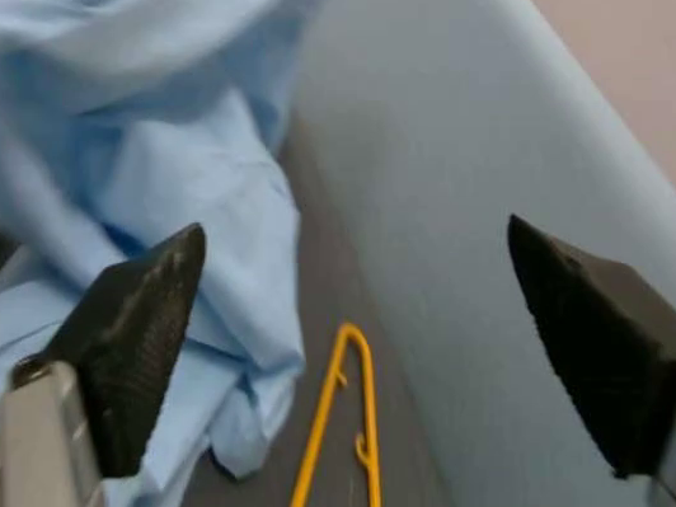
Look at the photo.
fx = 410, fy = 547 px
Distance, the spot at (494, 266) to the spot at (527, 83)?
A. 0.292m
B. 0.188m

B

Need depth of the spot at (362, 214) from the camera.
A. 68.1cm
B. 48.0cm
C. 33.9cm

A

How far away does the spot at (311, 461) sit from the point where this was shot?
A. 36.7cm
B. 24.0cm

A

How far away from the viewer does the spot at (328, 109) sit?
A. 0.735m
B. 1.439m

A

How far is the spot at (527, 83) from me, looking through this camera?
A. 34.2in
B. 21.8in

B

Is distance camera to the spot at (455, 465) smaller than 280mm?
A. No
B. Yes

A

